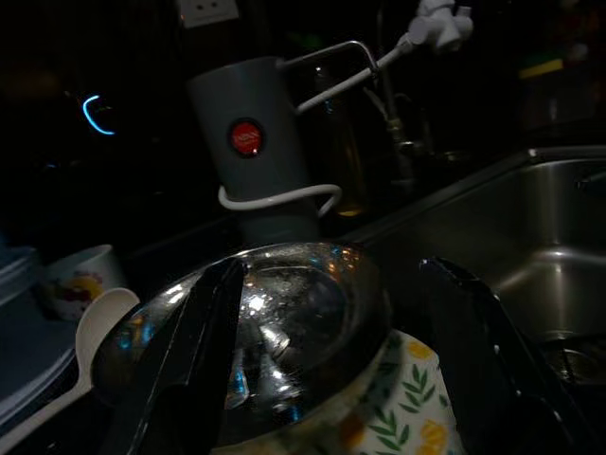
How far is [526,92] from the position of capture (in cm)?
79.0

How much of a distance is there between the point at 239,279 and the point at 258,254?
0.192 metres

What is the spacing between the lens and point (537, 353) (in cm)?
7.0

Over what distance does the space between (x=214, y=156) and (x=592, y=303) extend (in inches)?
24.29

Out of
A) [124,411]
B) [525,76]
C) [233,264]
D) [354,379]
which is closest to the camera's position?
[124,411]

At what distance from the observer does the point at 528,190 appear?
67.8cm

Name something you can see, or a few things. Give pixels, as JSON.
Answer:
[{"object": "bowl", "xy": [284, 332]}]

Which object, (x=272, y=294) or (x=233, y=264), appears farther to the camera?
(x=272, y=294)

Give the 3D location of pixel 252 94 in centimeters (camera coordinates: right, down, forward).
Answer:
(-6.2, -15.4, 45.6)

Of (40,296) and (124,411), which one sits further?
(40,296)

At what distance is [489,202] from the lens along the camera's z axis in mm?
657

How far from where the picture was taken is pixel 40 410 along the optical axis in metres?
0.312

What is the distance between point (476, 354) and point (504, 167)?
2.331 feet

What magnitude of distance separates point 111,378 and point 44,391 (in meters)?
0.199

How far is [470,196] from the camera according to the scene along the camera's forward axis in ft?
2.097

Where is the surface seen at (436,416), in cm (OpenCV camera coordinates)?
(7.2, 10.4, 20.8)

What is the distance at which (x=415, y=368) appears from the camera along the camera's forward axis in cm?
24.4

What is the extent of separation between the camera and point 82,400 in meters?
0.324
